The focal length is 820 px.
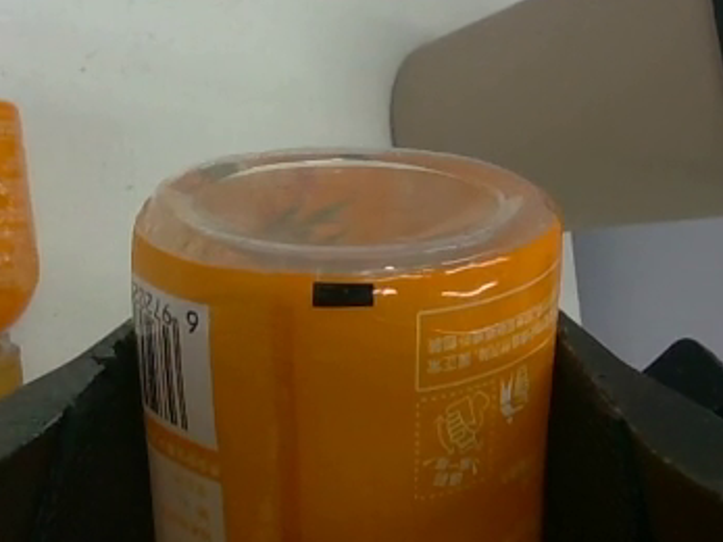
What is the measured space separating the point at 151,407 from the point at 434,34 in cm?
57.0

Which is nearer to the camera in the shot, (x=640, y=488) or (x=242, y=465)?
(x=640, y=488)

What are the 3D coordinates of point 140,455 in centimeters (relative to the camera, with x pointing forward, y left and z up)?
(11.9, 3.2, -2.6)

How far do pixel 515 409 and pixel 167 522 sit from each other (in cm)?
5.1

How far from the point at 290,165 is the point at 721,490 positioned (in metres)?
0.10

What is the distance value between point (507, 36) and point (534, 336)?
1.491ft

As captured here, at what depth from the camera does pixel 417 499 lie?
10.3 centimetres

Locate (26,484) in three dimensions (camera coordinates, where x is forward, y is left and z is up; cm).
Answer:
(8.3, 3.3, -2.1)

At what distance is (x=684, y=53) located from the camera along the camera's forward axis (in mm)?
427

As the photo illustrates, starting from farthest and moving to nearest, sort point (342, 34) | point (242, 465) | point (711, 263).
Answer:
point (711, 263)
point (342, 34)
point (242, 465)

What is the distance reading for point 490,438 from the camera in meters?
0.11

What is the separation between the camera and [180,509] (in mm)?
112

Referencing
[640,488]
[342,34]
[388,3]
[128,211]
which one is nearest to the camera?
[640,488]

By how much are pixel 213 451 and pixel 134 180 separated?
33.1 cm

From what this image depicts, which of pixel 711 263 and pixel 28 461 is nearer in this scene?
pixel 28 461

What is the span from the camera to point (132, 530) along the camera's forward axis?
11.4 centimetres

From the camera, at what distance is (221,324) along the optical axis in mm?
98

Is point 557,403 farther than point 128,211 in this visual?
No

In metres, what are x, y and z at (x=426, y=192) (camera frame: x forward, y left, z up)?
(0.131, -0.011, 0.013)

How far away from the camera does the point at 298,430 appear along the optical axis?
0.324 ft

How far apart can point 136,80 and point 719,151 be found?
315 millimetres

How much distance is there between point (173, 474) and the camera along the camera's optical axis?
11.1 cm

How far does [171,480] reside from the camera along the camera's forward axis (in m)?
0.11
